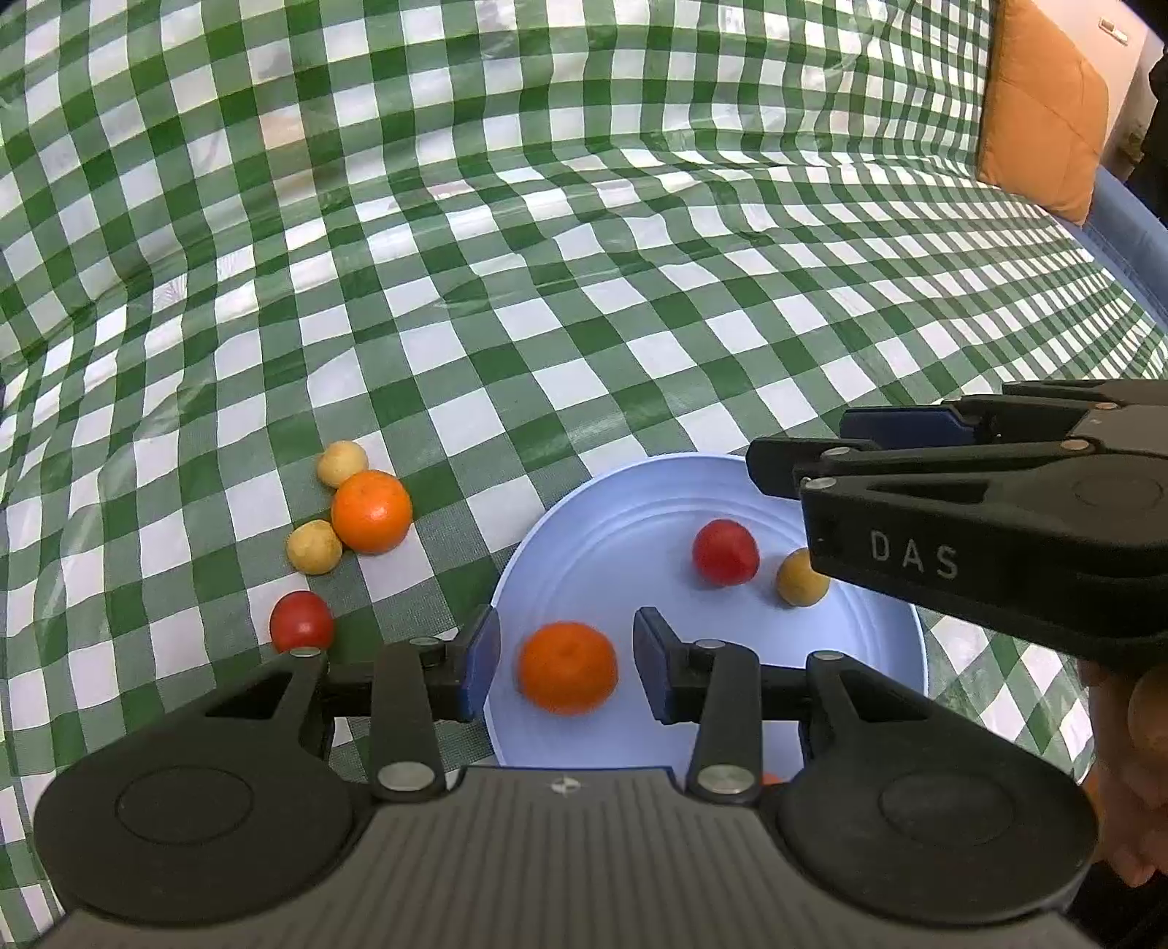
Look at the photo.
Accounting for perspective, the smaller of the orange at (x=566, y=661) and the small yellow fruit at (x=314, y=545) is the small yellow fruit.
The photo shows the small yellow fruit at (x=314, y=545), relative to the orange at (x=566, y=661), on the left.
Compared with the red tomato at (x=723, y=545), the small yellow fruit at (x=314, y=545) sits to the left in the photo.
